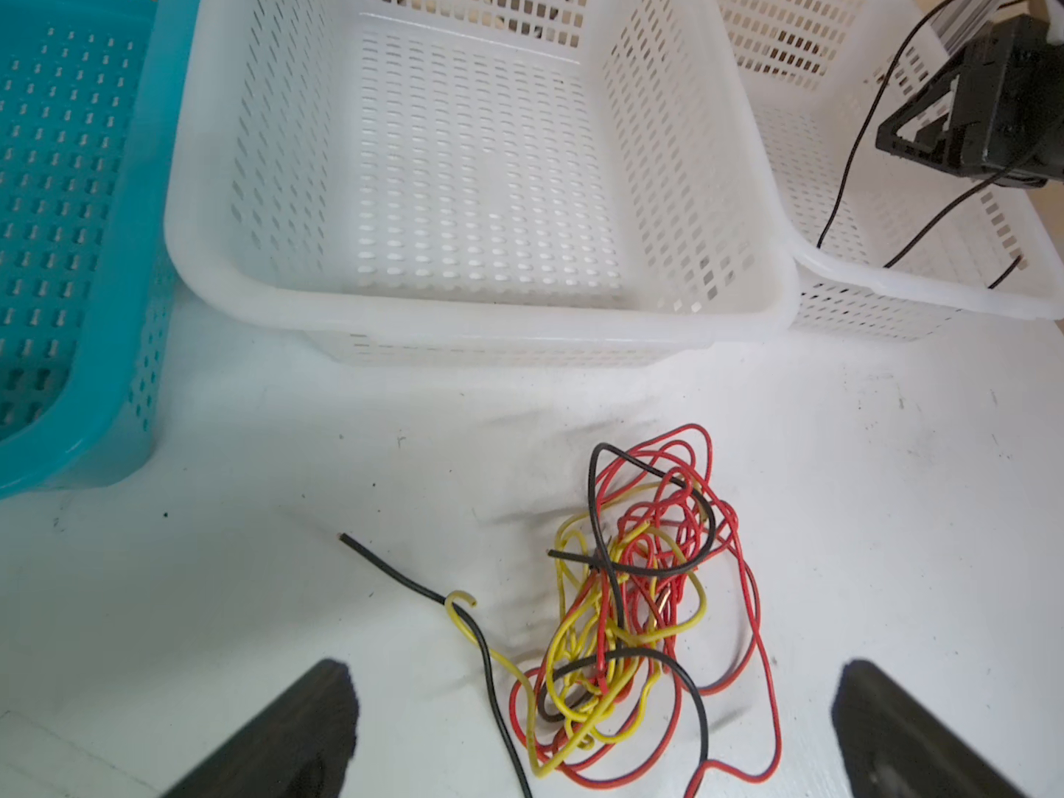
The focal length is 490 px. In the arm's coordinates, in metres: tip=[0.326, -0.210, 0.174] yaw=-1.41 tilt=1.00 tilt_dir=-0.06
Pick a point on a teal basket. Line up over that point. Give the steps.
Teal basket: at (21, 441)
Going straight down, the gripper lands at: (478, 693)
Error right in the image ≈ -0.136 m
Error up in the image ≈ 0.054 m
Image right, in the arm's axes = (cos(yaw), sin(yaw)) = (cos(-1.41), sin(-1.41)) = (0.160, -0.987)
Image up, in the arm's axes = (-sin(yaw), cos(yaw)) = (0.987, 0.160)
Move = error right × image right + error up × image up = -0.136 × (0.160, -0.987) + 0.054 × (0.987, 0.160) = (0.032, 0.143) m
New position = tip + move = (0.326, -0.210) + (0.032, 0.143) = (0.358, -0.067) m
Distance to move = √(0.032² + 0.143²) = 0.147 m
Already lined up (within 0.02 m)? 0.147 ≥ 0.02, so no
